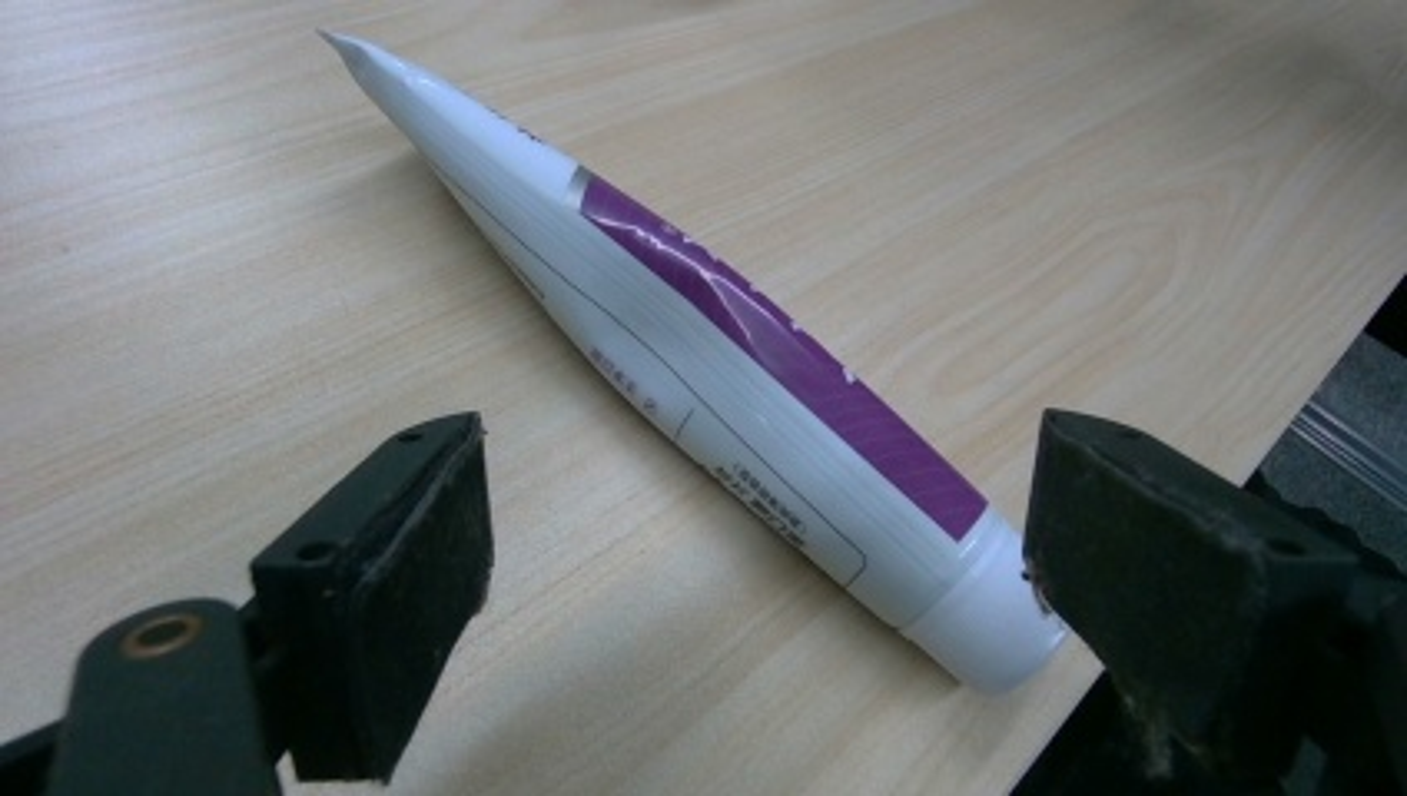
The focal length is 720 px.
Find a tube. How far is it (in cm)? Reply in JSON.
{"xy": [728, 366], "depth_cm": 13.8}
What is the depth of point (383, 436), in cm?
14.8
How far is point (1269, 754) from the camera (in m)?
0.064
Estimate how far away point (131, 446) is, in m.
0.137
